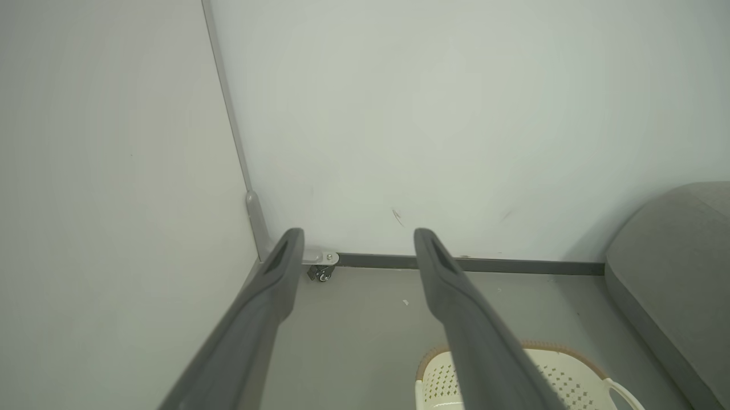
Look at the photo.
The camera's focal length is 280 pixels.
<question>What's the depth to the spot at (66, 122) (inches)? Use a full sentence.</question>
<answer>The distance from the camera to the spot at (66, 122) is 10.2 inches.</answer>
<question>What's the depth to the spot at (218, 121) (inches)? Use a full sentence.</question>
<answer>The distance from the camera to the spot at (218, 121) is 20.3 inches.</answer>
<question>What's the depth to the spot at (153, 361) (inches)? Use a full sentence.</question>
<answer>The distance from the camera to the spot at (153, 361) is 14.9 inches.</answer>
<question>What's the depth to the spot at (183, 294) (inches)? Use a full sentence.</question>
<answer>The distance from the camera to the spot at (183, 294) is 17.4 inches.</answer>
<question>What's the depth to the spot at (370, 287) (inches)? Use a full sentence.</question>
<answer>The distance from the camera to the spot at (370, 287) is 28.5 inches.</answer>
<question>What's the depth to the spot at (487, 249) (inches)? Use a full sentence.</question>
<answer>The distance from the camera to the spot at (487, 249) is 29.1 inches.</answer>
